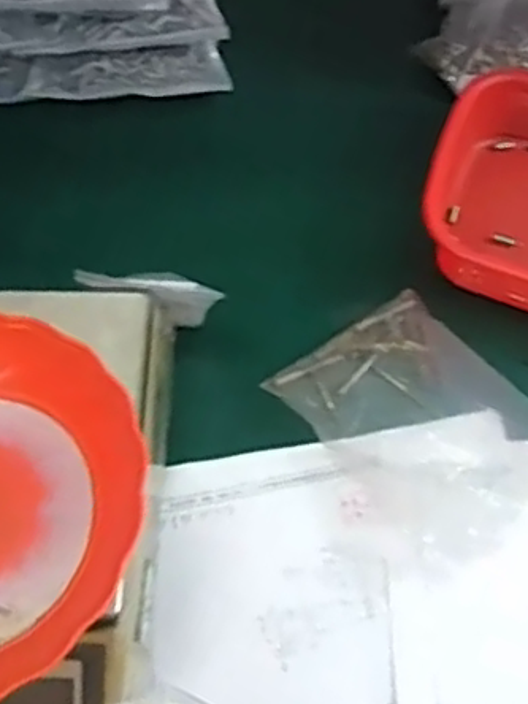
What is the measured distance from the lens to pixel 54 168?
0.826 metres

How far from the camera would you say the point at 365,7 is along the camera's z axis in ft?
3.254

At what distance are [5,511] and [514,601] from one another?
32.6 cm

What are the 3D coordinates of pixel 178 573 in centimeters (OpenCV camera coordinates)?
(-5.6, 14.1, 60.5)

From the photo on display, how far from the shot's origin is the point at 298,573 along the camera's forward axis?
2.021 ft

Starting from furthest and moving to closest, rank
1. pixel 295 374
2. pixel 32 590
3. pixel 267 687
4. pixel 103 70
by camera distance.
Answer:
1. pixel 103 70
2. pixel 295 374
3. pixel 267 687
4. pixel 32 590

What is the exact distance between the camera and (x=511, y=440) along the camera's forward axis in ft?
2.120

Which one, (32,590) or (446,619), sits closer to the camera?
(32,590)

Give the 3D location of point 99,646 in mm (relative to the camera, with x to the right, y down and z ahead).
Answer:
(-90, 158, 513)

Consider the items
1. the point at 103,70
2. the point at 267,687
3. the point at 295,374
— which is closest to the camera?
the point at 267,687

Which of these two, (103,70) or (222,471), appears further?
(103,70)

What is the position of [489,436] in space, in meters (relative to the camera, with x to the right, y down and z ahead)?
(0.159, 0.058, 0.648)

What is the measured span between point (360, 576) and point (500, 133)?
39.1 centimetres

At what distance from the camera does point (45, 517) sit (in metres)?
0.515

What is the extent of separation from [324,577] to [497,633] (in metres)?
0.113

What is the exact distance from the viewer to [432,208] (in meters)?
0.687

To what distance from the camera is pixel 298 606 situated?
23.85 inches

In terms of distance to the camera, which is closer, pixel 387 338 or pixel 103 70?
pixel 387 338

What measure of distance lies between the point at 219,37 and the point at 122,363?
37.2 centimetres

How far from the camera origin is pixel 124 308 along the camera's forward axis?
1.920 feet

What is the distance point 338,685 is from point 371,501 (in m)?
0.117

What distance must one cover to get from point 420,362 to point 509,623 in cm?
18.3

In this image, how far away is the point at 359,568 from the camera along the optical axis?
0.618m
